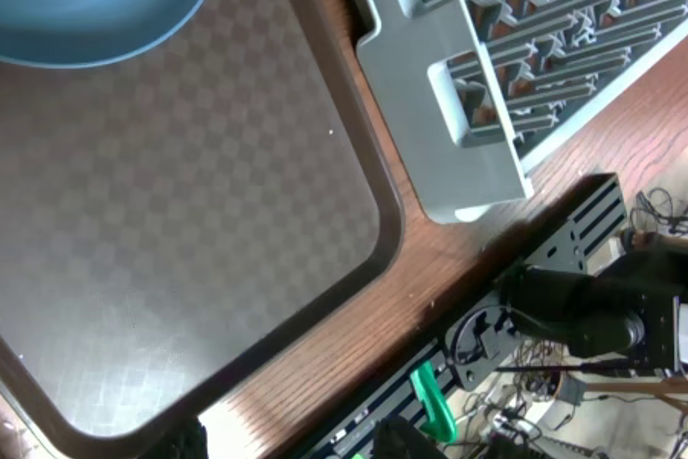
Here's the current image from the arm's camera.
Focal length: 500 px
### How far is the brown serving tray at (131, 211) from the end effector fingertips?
about 0.244 m

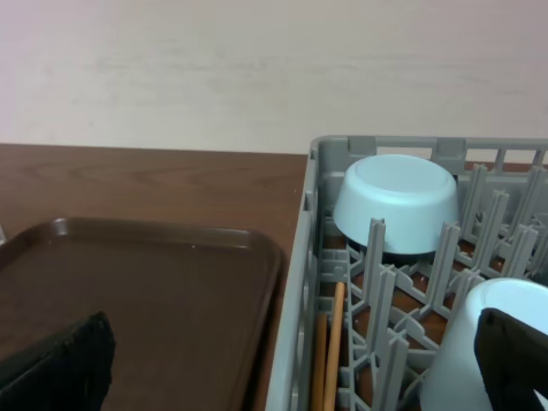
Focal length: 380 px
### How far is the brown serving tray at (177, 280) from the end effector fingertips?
about 0.292 m

